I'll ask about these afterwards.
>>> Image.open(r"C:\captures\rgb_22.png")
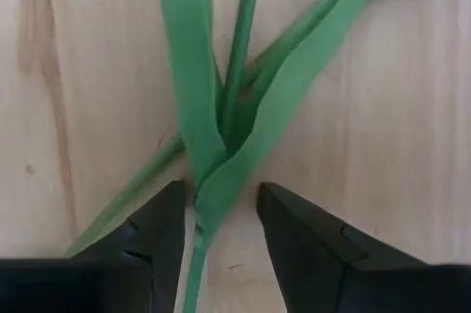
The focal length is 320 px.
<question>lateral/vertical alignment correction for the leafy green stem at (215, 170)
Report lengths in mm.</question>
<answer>I'd say 5 mm left and 13 mm up.</answer>
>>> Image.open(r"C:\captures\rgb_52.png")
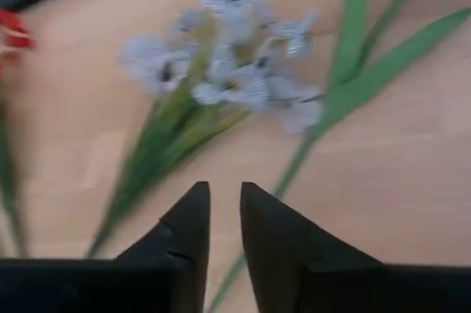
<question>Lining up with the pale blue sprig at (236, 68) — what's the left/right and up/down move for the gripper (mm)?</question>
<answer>Slide 15 mm right and 25 mm up.</answer>
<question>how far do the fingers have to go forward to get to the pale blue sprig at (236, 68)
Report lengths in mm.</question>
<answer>Around 121 mm to go.</answer>
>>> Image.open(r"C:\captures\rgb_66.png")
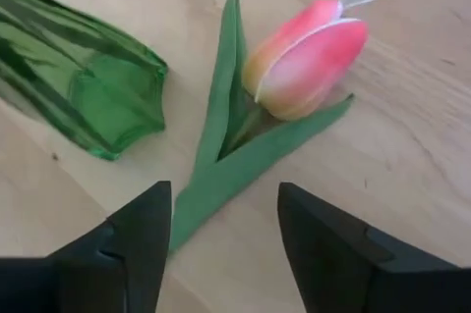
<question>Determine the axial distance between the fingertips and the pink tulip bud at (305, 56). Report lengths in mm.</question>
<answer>14 mm forward.</answer>
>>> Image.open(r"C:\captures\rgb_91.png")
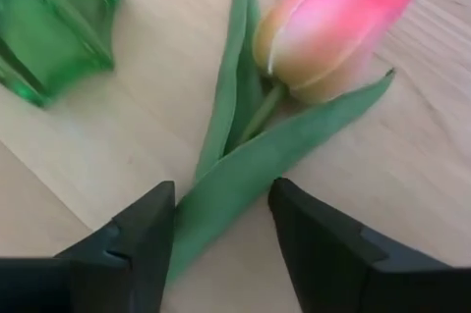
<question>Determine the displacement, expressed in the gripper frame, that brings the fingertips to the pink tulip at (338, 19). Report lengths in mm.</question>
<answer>Approximately 28 mm right, 56 mm up and 3 mm back.</answer>
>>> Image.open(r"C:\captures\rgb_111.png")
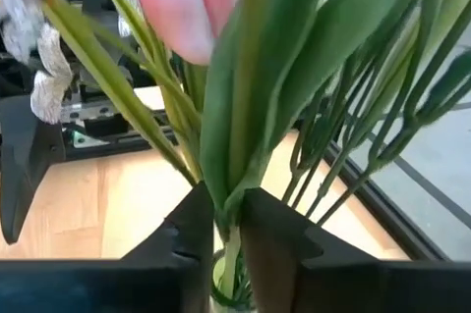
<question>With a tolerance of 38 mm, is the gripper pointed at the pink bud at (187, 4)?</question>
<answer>No</answer>
